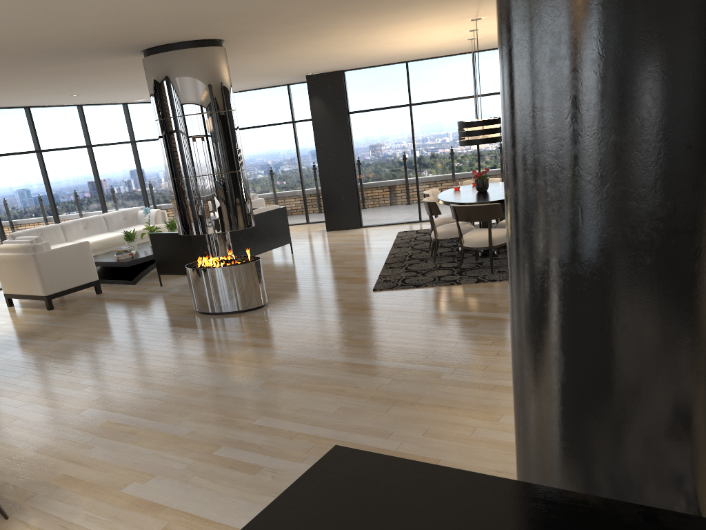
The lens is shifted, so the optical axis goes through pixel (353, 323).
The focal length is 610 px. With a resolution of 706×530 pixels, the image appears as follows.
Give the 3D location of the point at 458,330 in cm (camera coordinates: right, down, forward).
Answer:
(91, 6, 526)

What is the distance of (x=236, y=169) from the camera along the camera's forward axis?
6.25 meters

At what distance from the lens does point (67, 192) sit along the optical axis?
10.7 m

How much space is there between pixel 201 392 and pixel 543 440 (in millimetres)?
3056

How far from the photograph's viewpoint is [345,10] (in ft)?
17.3

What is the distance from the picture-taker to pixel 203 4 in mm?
4417

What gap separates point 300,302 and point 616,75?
5.23 meters

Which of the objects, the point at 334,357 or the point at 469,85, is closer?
the point at 334,357

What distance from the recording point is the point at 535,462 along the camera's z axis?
224cm

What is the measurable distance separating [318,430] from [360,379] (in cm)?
79

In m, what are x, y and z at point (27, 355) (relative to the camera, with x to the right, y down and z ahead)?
(-3.25, 0.32, 6.08)

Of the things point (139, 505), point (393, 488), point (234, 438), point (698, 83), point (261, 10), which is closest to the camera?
point (393, 488)

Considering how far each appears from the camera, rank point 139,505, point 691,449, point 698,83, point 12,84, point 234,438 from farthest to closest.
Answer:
point 12,84 > point 234,438 > point 139,505 > point 691,449 > point 698,83

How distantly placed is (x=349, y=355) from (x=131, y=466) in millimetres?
1970

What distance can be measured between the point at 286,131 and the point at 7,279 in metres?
6.14

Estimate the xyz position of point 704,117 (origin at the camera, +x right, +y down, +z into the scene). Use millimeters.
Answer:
(1026, -599, 1774)

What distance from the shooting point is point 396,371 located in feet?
14.9

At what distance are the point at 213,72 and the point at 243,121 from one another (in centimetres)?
660

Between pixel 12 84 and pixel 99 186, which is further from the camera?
pixel 99 186

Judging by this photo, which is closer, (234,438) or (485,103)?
(234,438)

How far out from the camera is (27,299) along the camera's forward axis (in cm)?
807

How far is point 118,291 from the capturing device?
335 inches

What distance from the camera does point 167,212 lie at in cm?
1254
